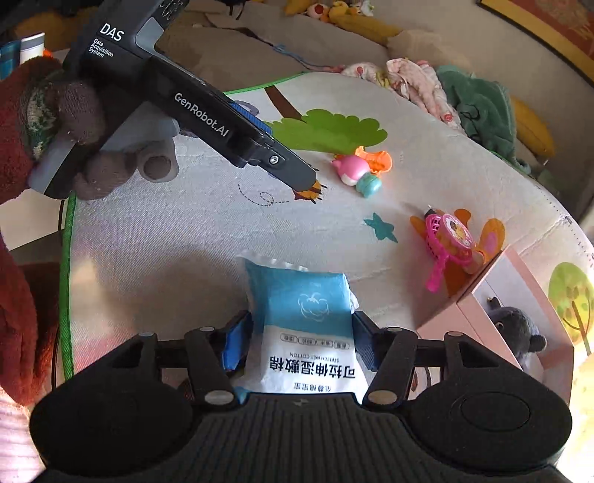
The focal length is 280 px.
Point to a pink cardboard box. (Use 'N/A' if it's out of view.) (482, 315)
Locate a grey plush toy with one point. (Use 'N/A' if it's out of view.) (515, 327)
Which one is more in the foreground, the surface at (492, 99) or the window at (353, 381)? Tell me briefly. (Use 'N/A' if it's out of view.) N/A
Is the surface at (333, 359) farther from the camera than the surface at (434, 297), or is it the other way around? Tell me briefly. Probably the surface at (434, 297).
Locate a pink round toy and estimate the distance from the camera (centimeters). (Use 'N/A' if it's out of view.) (351, 168), 33 cm
